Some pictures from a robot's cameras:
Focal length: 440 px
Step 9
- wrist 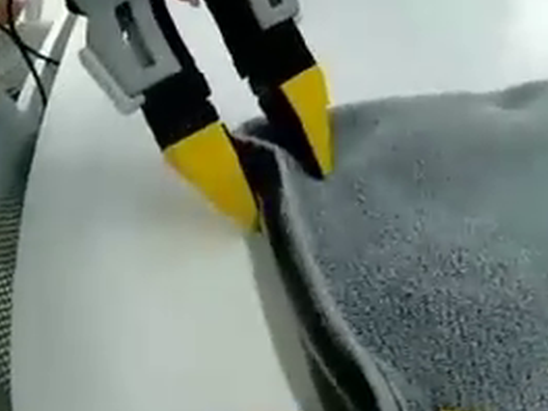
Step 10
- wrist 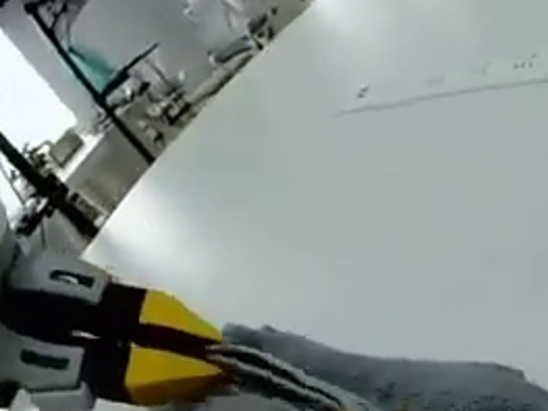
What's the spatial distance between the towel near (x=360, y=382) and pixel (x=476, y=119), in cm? 19.5
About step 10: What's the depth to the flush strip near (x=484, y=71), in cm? 31.1
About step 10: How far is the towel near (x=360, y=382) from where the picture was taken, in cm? 18.7
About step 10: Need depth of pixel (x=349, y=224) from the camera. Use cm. 28.5
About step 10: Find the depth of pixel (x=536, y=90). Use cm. 25.4
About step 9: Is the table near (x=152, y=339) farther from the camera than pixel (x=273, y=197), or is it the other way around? pixel (x=273, y=197)
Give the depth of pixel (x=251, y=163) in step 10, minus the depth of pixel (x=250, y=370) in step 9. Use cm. 34.0
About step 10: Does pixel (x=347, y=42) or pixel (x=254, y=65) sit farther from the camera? pixel (x=254, y=65)
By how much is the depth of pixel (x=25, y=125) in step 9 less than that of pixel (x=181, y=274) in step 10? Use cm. 14.6
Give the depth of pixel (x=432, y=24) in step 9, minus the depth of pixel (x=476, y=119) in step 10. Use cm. 5.7
